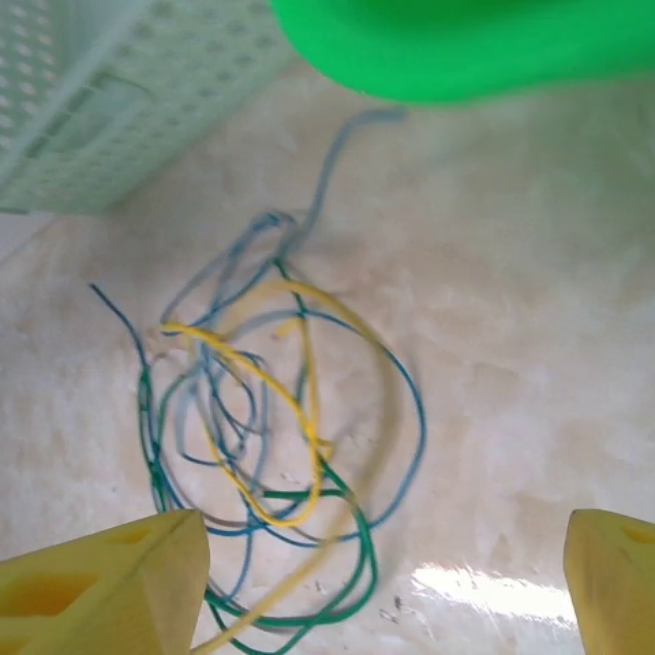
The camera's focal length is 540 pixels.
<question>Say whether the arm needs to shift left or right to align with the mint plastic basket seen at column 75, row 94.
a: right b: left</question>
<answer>b</answer>
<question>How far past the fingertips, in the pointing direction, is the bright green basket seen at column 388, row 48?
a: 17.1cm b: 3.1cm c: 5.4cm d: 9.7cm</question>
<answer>c</answer>
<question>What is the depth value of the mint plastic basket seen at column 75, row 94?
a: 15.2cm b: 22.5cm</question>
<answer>b</answer>
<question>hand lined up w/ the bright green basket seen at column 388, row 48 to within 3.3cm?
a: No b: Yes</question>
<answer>a</answer>
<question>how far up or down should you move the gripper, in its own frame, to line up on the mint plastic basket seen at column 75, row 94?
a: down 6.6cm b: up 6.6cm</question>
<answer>b</answer>
